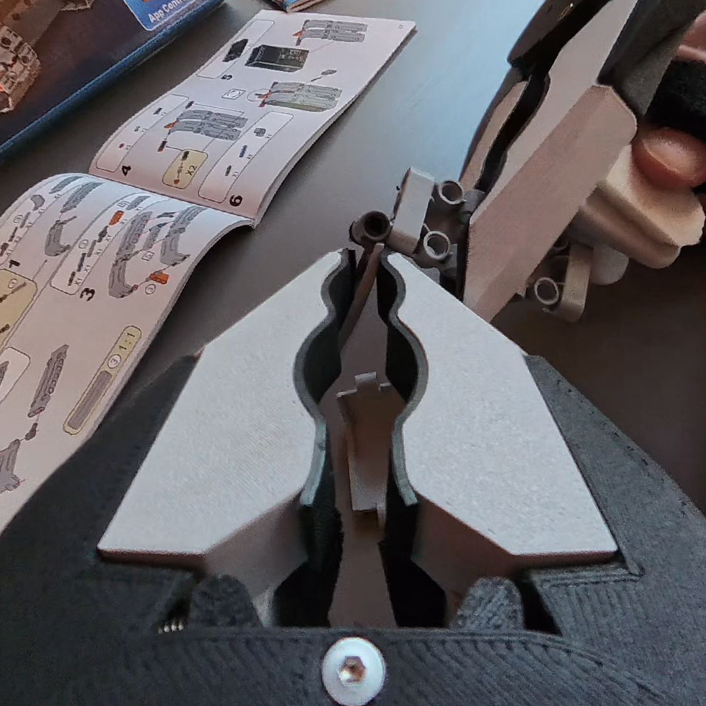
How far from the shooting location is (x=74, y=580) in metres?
0.066

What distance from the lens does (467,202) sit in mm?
135

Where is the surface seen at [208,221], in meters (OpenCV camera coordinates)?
(-0.066, -0.064, 0.244)

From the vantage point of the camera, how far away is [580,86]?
120 mm

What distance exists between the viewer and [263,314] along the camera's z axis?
108 mm

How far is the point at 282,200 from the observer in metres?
0.261

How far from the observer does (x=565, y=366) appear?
0.613 feet

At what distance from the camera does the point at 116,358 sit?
22.2 cm

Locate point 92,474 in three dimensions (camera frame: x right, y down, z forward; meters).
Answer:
(-0.036, 0.016, 0.078)

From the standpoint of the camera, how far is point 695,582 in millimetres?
63

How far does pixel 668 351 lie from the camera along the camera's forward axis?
181 millimetres
